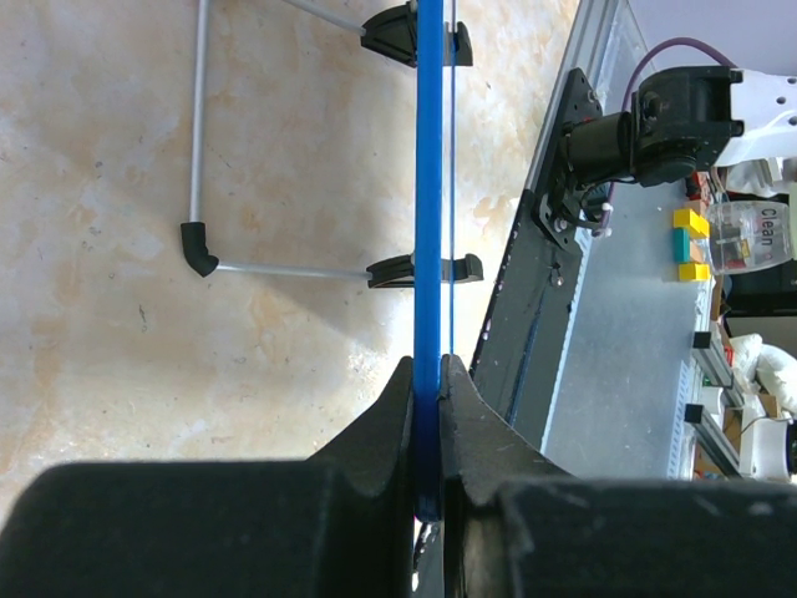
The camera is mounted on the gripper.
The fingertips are 0.151 meters off the table.
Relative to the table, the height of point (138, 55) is 0.000 meters.
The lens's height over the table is 0.250 meters.
